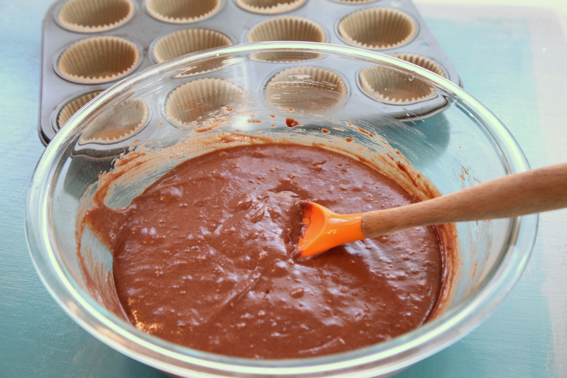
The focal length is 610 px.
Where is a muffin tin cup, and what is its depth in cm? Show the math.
Location: (97, 59)
Edges: (53, 65), (140, 55)
Size in the image = sqrt((140 - 53)**2 + (65 - 55)**2) = 88 px
True size ~ 7.0 cm
Distance from the camera = focal length * true size / size in the image = 610 * 7.0 / 88 = 48.5 cm
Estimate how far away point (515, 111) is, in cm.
46.1
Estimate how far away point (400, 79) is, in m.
0.38
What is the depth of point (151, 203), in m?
0.37
